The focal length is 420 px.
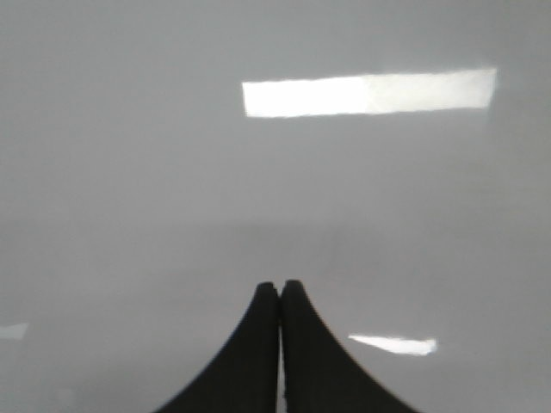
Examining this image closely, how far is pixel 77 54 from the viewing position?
23.2cm

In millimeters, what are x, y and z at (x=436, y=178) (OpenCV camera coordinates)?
(73, -9, 197)

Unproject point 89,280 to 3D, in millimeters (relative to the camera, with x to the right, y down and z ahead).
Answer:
(-91, 40, 204)

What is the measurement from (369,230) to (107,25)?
7.06 inches

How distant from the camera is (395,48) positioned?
212 mm

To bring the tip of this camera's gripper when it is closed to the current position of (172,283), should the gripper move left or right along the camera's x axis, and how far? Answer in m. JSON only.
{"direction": "left", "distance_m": 0.051}

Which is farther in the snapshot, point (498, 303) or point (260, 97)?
point (260, 97)

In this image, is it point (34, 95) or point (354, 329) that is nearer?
point (354, 329)

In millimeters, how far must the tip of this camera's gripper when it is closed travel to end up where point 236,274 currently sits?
82

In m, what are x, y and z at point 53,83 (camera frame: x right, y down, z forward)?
(-0.122, -0.062, 0.230)

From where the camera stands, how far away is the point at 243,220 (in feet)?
0.66

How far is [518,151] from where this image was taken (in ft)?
0.64

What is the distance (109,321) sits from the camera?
0.20m

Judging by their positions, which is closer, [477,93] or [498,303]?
[498,303]

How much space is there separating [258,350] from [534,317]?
0.498ft

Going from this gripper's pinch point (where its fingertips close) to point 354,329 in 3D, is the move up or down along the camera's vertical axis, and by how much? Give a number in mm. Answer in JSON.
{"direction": "down", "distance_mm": 26}

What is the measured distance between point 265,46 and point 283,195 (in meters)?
0.08

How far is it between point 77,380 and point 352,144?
0.17m

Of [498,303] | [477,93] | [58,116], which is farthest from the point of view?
[58,116]

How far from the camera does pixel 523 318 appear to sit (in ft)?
0.59

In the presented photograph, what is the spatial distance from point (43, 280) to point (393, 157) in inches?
7.06

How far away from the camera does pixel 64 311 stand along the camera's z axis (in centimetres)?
20.2

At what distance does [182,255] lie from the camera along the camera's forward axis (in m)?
0.20

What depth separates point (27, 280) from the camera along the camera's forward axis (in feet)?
0.68

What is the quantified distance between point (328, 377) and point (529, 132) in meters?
0.18

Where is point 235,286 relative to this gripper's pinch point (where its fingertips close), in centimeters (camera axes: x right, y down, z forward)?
(-2.1, 1.0, 7.9)

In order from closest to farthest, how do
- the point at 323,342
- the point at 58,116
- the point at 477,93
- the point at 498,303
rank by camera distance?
the point at 323,342 → the point at 498,303 → the point at 477,93 → the point at 58,116
